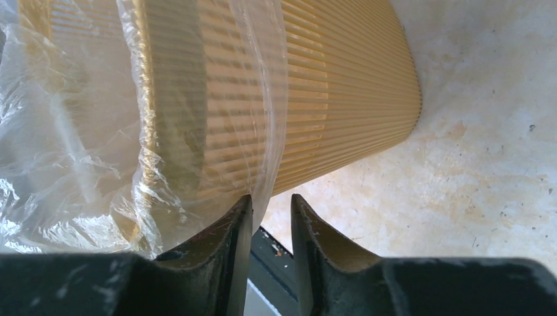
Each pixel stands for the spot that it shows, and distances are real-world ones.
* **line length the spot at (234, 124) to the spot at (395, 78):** 0.200 meters.
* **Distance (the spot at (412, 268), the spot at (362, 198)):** 0.356 meters.
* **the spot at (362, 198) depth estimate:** 0.374 meters.
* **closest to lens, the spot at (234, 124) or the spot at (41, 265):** The spot at (41, 265).
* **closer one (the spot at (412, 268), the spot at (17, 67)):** The spot at (412, 268).
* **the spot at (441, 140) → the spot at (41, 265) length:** 0.335 meters.
